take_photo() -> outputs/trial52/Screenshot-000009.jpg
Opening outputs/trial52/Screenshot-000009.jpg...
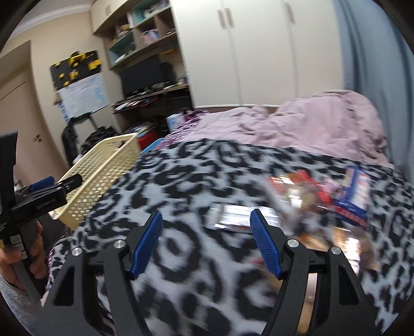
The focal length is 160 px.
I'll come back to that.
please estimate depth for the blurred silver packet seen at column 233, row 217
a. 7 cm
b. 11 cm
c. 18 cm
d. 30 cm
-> c. 18 cm
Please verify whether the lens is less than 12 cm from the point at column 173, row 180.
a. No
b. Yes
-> a. No
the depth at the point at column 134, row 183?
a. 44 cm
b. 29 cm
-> b. 29 cm
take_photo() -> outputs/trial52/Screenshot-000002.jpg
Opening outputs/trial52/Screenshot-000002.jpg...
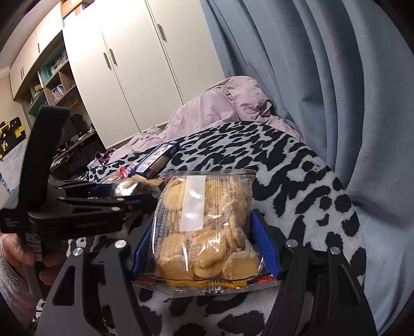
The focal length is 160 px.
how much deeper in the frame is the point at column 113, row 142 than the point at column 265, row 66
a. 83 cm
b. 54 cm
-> a. 83 cm
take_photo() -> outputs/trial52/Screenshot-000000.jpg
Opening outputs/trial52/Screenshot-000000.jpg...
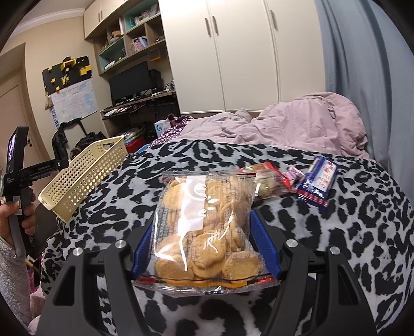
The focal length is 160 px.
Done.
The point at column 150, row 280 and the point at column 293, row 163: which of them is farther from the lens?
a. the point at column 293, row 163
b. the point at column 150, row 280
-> a. the point at column 293, row 163
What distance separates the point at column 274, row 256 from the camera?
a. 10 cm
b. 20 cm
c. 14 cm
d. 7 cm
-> d. 7 cm
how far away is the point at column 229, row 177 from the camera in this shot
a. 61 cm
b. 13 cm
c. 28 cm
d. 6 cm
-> b. 13 cm
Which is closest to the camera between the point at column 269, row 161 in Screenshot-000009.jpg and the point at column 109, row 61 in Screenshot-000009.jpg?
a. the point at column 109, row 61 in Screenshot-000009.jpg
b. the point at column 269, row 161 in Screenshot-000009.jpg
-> b. the point at column 269, row 161 in Screenshot-000009.jpg
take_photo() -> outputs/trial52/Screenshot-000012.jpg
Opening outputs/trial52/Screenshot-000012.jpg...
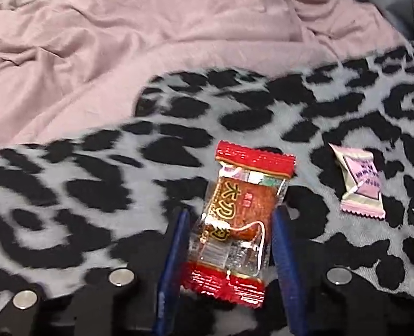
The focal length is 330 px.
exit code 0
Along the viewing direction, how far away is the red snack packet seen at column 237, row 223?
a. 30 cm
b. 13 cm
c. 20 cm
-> b. 13 cm
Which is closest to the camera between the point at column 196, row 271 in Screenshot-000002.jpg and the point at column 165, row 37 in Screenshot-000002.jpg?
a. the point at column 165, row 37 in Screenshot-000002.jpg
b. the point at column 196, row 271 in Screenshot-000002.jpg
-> b. the point at column 196, row 271 in Screenshot-000002.jpg
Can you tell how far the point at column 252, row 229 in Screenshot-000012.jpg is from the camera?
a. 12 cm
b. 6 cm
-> a. 12 cm
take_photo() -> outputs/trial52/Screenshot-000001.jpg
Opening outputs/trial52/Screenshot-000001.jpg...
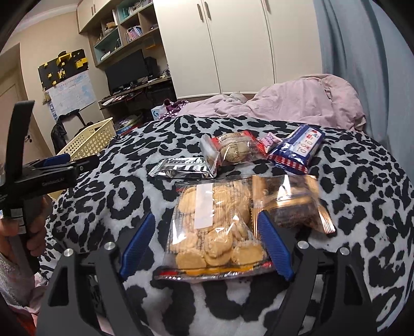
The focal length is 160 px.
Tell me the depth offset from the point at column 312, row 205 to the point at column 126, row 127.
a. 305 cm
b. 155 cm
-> b. 155 cm
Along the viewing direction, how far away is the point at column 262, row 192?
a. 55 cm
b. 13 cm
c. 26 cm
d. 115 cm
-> b. 13 cm
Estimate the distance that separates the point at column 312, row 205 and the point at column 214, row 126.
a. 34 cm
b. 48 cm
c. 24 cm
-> c. 24 cm
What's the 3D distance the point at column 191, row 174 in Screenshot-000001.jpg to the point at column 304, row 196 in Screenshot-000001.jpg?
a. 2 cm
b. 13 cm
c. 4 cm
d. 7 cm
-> b. 13 cm
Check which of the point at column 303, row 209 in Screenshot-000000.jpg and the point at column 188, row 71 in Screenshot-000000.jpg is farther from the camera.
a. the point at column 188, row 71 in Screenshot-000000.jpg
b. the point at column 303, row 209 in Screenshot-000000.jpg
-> a. the point at column 188, row 71 in Screenshot-000000.jpg
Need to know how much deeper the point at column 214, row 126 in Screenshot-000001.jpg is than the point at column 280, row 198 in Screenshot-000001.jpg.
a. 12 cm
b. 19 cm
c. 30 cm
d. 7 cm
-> b. 19 cm
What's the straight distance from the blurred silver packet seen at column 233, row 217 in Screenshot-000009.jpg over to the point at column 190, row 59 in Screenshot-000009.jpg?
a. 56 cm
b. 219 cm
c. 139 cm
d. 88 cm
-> c. 139 cm
